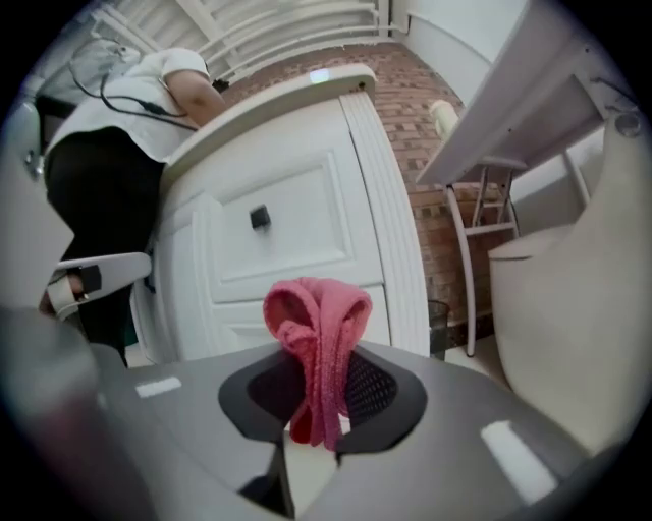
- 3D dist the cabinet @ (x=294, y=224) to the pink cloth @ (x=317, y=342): 0.166 meters
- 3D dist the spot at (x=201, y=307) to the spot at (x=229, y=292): 0.094 meters
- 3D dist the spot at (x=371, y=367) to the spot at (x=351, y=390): 0.031 meters
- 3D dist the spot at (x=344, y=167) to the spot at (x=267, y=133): 0.168 meters
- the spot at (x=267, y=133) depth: 0.221 meters
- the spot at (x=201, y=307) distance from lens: 0.241 meters
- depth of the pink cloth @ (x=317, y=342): 0.080 meters
